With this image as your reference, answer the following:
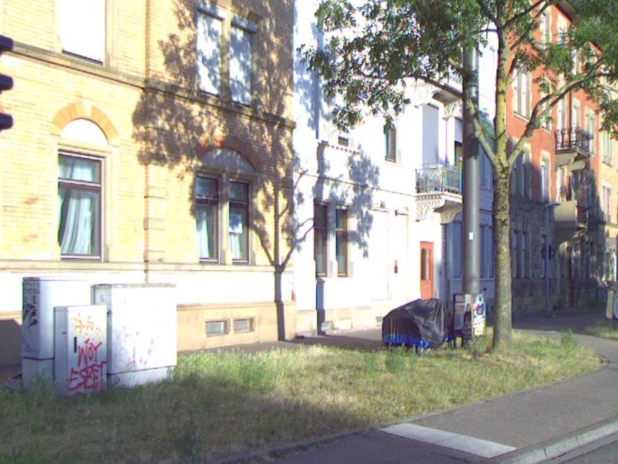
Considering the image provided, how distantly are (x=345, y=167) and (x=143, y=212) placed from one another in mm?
7567

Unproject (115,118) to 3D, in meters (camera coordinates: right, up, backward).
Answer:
(-3.67, 2.05, -13.31)

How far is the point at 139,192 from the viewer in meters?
13.7

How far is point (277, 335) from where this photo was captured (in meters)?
16.8

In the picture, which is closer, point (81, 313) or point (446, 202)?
point (81, 313)

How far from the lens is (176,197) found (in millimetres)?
14319

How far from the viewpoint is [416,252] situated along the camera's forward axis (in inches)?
916

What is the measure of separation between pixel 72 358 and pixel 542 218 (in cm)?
2886

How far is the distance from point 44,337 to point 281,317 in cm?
886

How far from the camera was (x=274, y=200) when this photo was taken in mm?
16997

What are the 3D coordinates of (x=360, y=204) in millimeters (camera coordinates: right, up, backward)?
(1458, 741, -20515)

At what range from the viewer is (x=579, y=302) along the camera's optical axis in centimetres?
3742

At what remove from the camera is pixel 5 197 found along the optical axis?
1137 centimetres

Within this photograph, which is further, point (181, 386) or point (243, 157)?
point (243, 157)

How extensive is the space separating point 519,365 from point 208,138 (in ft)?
25.7

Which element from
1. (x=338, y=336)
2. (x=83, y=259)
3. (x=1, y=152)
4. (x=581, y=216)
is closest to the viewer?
(x=1, y=152)

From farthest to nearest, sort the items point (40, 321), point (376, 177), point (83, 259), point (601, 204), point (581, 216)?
point (601, 204) > point (581, 216) > point (376, 177) > point (83, 259) > point (40, 321)

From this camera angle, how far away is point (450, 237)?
2511cm

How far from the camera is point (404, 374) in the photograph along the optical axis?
33.2ft

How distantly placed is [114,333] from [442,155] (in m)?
18.0

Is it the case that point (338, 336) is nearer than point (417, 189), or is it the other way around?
point (338, 336)

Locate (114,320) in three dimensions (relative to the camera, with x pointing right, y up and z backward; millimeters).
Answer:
(-2516, -1095, -8954)

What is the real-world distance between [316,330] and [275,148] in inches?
185
